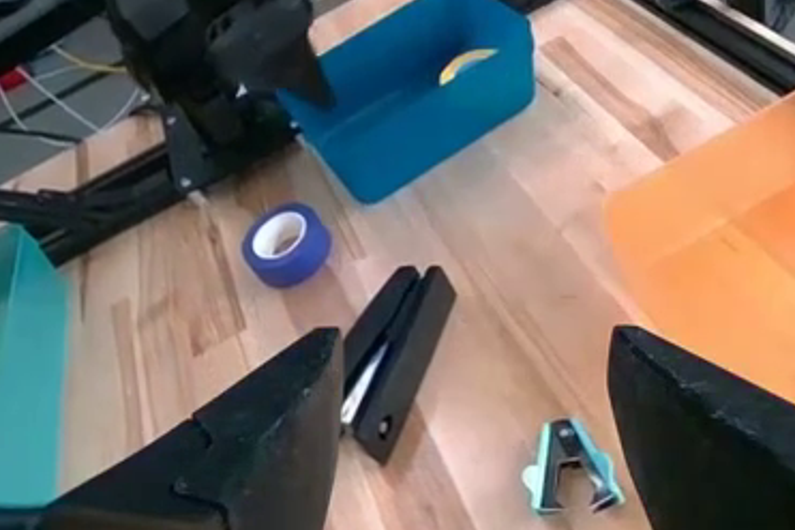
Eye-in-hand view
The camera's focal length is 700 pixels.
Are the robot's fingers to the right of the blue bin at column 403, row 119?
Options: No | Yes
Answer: Yes
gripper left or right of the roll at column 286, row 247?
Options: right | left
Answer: right
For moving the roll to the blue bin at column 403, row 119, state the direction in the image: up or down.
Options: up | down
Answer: up
